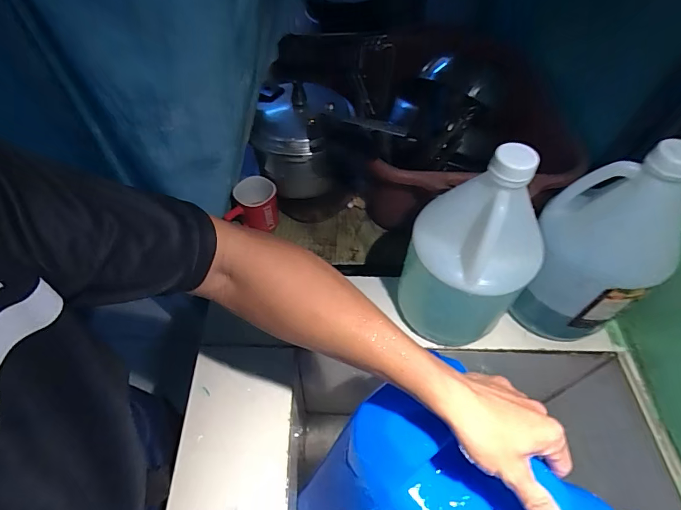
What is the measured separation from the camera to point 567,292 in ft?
1.64

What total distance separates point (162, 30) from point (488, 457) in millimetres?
572

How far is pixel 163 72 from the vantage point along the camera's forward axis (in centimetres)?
51.0

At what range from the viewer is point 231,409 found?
52.9 cm

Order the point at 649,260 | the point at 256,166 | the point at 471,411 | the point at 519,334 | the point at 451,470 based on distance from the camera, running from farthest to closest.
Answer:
the point at 256,166 → the point at 519,334 → the point at 649,260 → the point at 451,470 → the point at 471,411

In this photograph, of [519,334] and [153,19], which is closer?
[153,19]

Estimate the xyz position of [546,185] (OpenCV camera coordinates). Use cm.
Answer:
(31.6, -10.8, 62.8)

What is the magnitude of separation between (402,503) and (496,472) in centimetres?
11.4

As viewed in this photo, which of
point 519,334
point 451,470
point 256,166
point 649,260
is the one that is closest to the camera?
point 451,470

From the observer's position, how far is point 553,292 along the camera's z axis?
0.51 m

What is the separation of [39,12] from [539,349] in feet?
2.56

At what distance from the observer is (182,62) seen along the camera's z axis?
0.51 meters

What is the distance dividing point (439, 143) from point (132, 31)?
0.46m

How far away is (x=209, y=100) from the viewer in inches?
21.95

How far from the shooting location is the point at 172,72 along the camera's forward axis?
20.20 inches

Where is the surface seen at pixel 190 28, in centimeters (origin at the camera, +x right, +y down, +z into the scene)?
(-18.8, -28.2, 47.6)

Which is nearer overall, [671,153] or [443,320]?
[671,153]

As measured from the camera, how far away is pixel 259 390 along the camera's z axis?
0.54m

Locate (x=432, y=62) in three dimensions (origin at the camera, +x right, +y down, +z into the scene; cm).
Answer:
(18.4, -38.8, 80.3)

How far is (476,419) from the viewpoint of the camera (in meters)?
0.32

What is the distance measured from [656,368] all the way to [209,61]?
73.4cm

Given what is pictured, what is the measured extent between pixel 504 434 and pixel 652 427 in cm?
37.5

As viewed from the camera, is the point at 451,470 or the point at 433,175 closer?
the point at 451,470
